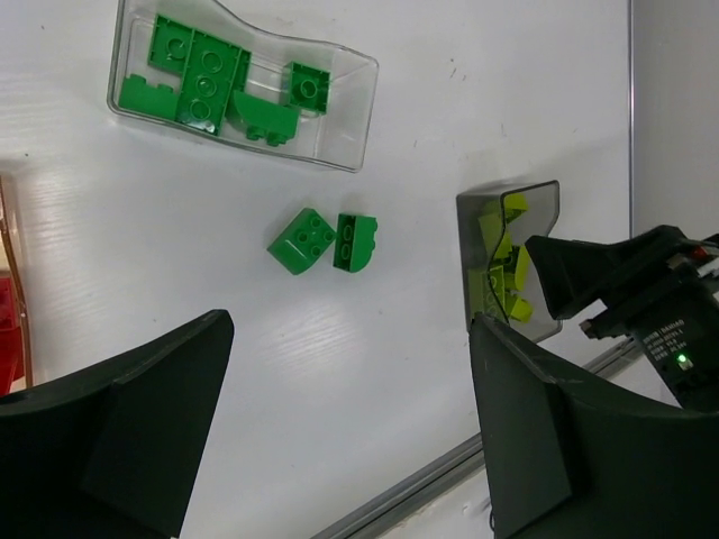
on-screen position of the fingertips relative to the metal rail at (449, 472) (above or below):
Above
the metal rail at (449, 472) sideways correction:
Right: 11 centimetres
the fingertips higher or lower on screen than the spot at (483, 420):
Higher
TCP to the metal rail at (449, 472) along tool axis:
7 centimetres
